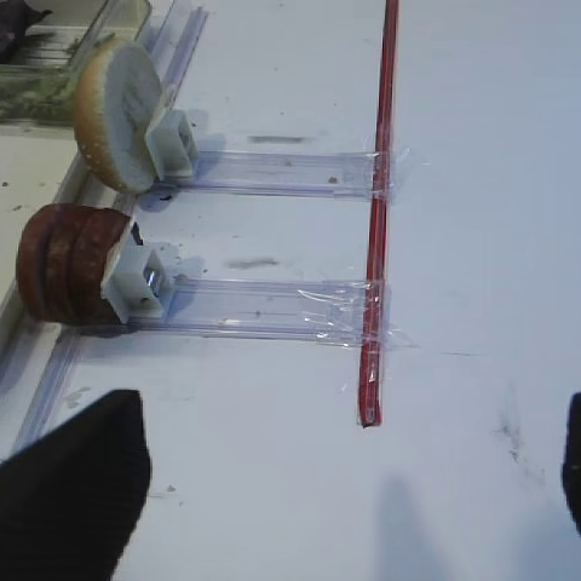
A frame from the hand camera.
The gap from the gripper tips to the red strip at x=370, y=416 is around 186 millimetres.
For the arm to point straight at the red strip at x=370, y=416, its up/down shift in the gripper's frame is 105 millimetres down.
